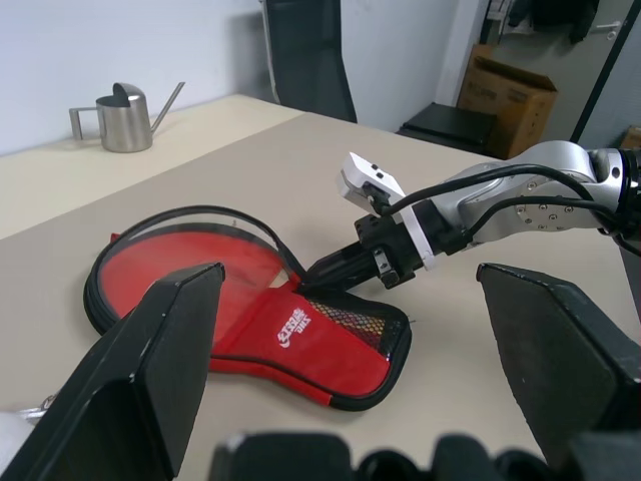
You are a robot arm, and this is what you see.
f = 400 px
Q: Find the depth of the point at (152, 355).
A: ~2.5 inches
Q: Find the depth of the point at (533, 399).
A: ~3.1 inches
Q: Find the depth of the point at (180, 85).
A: ~24.6 inches
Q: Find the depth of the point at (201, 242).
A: ~15.5 inches
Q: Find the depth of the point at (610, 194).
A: ~10.4 inches
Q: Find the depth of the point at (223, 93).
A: ~34.2 inches
